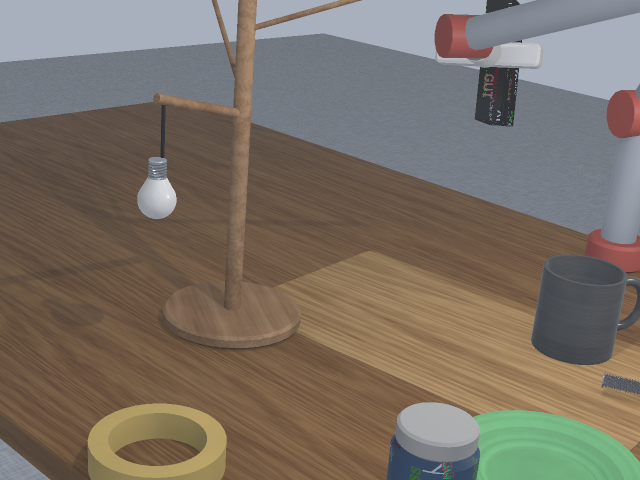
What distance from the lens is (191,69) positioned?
18.484 feet

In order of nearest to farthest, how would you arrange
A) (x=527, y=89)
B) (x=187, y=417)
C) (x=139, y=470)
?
(x=139, y=470) → (x=187, y=417) → (x=527, y=89)

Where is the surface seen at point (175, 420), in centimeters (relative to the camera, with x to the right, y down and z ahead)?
(-11.7, 14.6, 81.9)

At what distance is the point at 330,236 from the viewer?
1300 millimetres

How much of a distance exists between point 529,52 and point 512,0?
0.110 metres

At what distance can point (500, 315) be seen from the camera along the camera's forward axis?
110.5 cm

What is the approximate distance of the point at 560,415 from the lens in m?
0.909

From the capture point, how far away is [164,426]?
0.822m

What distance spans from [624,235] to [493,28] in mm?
308

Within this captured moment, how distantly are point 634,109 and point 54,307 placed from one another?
694mm

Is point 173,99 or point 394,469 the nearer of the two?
point 394,469

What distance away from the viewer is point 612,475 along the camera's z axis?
80.5 centimetres

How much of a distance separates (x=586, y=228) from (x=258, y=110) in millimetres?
1871

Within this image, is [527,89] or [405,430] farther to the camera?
[527,89]

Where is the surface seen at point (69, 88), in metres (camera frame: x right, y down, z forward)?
(-1.236, -0.748, 4.980)

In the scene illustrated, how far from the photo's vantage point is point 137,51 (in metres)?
6.004

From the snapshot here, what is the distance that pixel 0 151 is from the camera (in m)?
1.537
